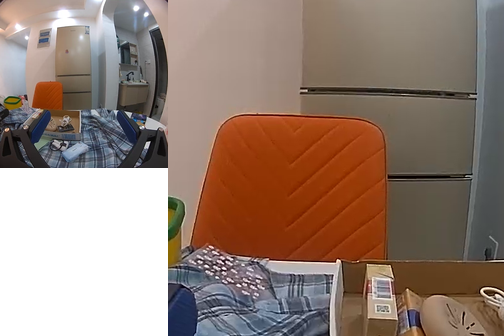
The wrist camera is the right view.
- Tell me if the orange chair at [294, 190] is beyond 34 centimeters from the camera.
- Yes
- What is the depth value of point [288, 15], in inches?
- 58.8 inches
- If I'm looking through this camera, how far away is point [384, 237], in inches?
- 25.2 inches
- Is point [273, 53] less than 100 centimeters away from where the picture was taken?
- No
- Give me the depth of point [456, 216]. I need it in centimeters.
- 113.7 centimeters
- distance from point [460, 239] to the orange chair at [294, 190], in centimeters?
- 68.3 centimeters
